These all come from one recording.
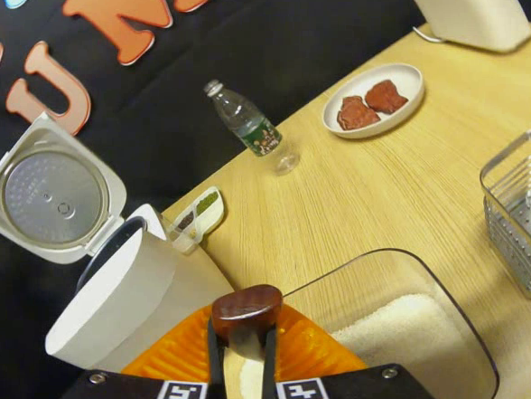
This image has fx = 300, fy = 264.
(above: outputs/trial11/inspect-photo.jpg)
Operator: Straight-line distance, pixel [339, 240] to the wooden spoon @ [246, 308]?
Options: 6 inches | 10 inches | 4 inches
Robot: 10 inches
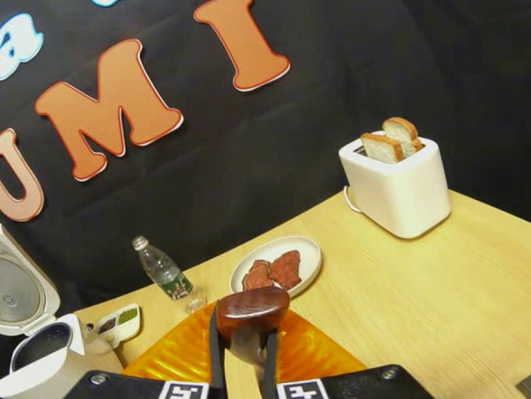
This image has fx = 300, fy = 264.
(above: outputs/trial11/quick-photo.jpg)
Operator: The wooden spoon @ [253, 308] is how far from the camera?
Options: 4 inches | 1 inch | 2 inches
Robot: 4 inches
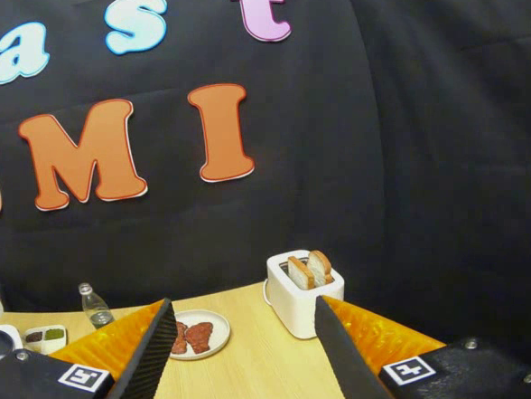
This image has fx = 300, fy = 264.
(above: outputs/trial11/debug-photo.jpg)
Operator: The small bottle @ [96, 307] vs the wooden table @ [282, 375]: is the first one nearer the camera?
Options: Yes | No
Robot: No
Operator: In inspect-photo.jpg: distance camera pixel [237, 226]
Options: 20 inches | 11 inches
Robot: 20 inches
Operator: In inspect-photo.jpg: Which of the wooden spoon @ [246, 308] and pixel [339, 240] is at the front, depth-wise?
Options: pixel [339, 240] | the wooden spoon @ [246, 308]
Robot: the wooden spoon @ [246, 308]
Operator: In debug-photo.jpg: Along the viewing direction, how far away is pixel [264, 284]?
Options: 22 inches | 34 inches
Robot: 34 inches
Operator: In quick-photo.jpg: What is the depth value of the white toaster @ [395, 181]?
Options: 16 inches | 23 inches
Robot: 16 inches
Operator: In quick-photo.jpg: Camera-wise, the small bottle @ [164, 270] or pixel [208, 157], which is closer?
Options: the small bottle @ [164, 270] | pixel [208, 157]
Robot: the small bottle @ [164, 270]
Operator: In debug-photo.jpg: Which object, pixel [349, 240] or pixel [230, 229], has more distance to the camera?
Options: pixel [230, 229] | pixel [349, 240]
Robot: pixel [349, 240]
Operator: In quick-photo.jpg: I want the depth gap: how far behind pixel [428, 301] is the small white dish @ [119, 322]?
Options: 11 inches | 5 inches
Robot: 11 inches
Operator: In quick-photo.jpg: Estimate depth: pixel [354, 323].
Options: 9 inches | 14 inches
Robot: 14 inches
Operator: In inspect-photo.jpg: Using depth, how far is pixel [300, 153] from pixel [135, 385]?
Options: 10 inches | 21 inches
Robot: 21 inches
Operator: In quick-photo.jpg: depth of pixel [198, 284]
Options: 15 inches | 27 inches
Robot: 27 inches
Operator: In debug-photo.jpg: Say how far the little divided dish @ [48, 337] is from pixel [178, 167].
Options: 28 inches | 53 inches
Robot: 28 inches
